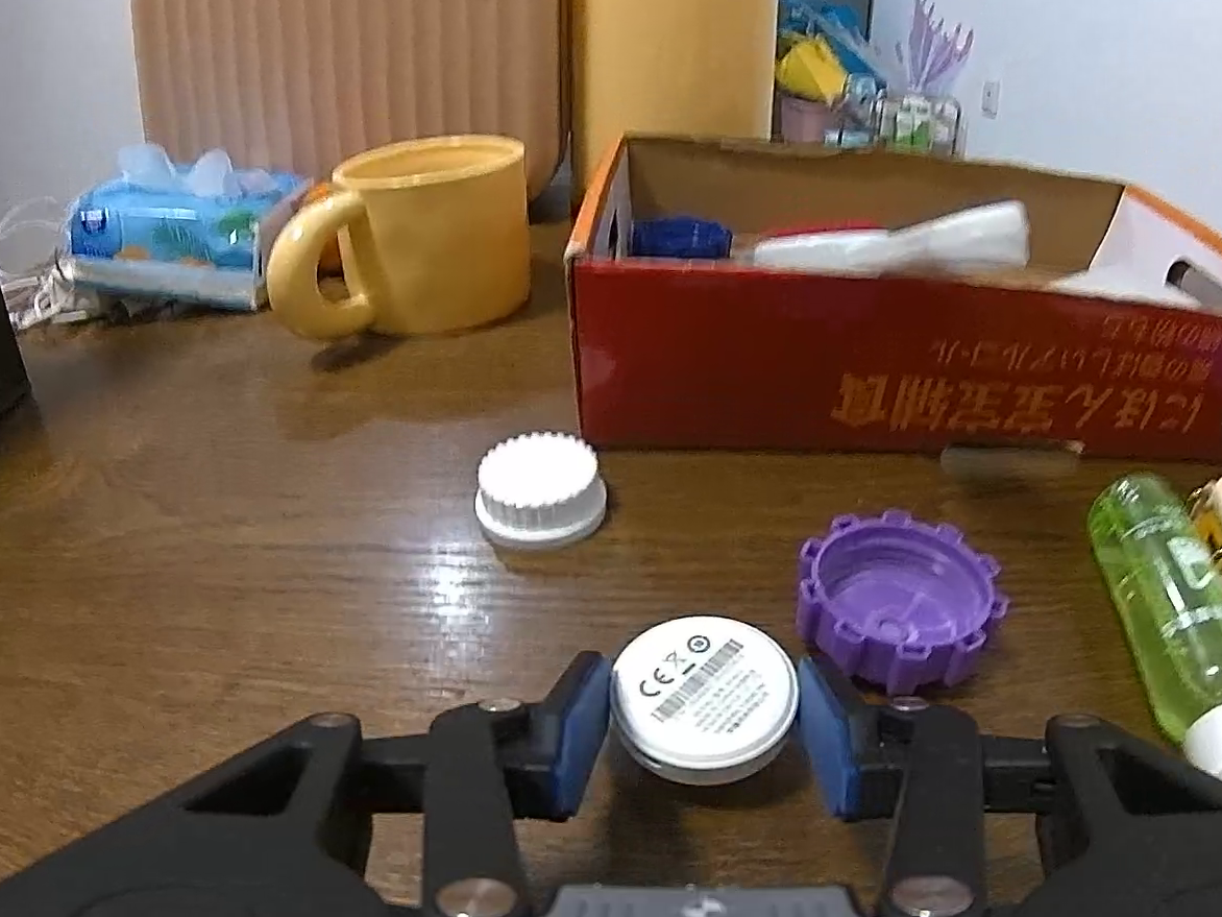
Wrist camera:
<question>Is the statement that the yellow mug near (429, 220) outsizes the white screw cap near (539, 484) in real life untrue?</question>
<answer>no</answer>
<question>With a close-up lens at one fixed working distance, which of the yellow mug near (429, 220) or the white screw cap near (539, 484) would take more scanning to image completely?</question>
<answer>the yellow mug</answer>
